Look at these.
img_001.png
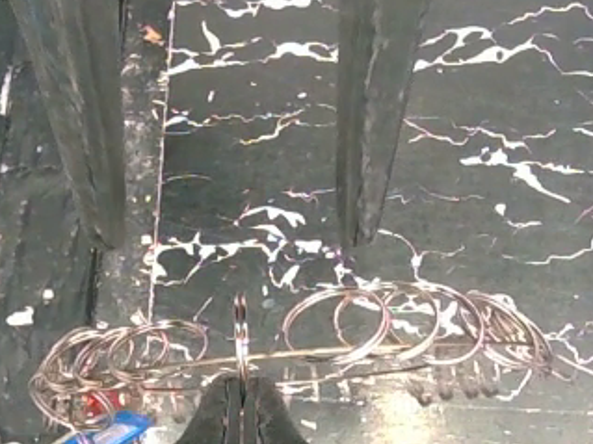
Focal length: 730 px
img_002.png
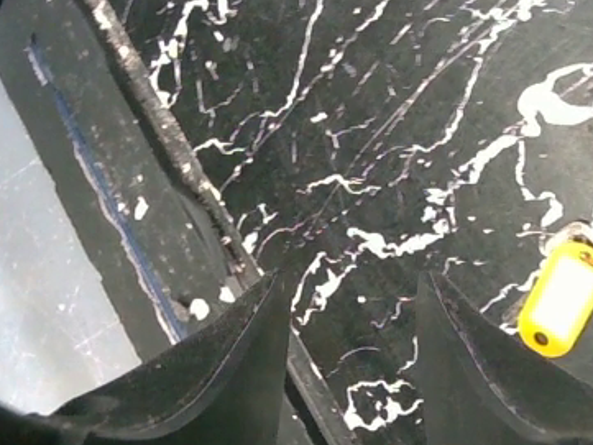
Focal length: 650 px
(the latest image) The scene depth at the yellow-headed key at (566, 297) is 0.225 m.
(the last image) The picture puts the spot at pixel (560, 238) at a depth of 0.225 m.
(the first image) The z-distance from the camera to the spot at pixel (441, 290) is 0.407 m.
